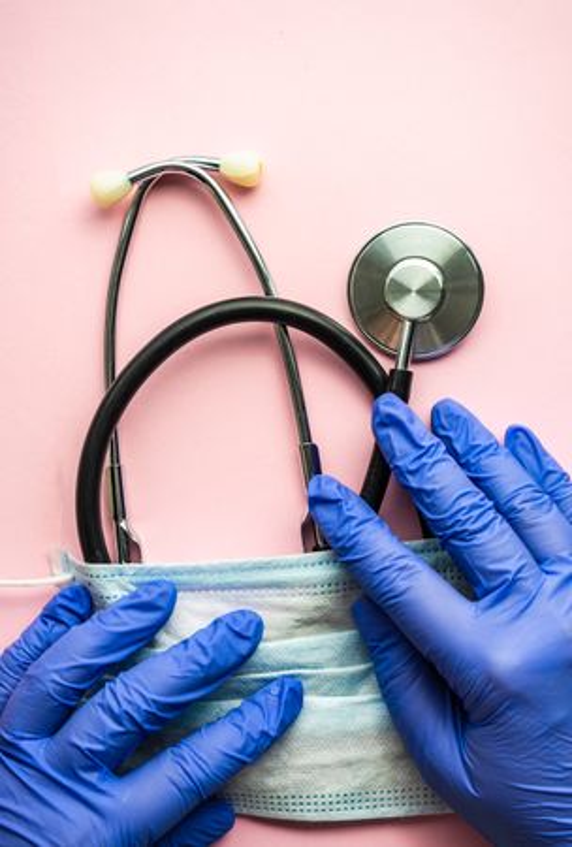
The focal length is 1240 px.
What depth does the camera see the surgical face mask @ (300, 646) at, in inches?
Approximately 16.6 inches
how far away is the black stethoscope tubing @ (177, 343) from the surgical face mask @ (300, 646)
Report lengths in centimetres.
Approximately 11.1 centimetres
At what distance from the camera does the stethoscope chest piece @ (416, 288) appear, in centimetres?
Approximately 42.0 centimetres
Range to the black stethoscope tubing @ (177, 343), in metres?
Approximately 0.419 metres
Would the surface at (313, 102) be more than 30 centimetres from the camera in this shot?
Yes
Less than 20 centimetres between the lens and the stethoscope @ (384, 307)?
No
